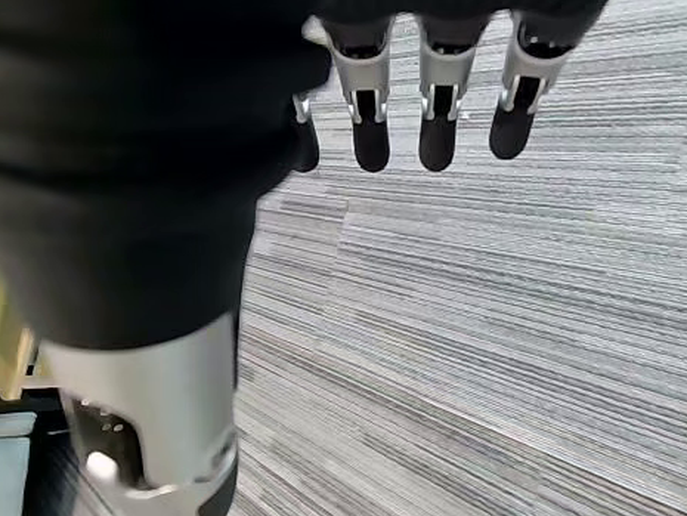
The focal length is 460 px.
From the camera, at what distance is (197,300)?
0.059m

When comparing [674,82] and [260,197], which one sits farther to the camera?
[674,82]

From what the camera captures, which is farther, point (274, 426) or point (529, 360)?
point (274, 426)

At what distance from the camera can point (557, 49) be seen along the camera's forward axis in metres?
0.114

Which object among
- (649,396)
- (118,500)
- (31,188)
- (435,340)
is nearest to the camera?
(31,188)

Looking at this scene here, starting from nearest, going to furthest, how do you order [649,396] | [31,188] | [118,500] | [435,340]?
[31,188], [118,500], [649,396], [435,340]

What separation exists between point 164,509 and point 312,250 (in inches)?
31.96

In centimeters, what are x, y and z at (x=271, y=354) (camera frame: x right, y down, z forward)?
(-14.0, 18.5, 90.2)

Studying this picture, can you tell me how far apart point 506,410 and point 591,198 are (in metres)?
0.294

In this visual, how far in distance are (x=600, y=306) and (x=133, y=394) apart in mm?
614

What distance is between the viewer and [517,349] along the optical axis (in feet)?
2.027

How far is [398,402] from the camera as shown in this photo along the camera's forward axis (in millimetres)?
715

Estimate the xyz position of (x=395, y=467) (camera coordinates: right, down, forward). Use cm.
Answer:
(7.7, 31.4, 70.3)

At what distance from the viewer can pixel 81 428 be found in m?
0.062

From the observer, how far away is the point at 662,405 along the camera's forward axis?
1.707ft

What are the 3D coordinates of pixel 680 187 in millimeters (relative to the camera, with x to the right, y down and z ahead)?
(390, -82, 539)

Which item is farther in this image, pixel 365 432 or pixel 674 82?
pixel 365 432

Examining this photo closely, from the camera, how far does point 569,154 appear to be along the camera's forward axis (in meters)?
0.617

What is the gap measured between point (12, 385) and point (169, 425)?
132.2 centimetres

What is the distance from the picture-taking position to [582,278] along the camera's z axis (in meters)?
0.584

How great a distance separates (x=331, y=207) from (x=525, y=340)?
1.362 feet

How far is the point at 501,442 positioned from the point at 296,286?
0.448 meters

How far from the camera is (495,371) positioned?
63.1cm
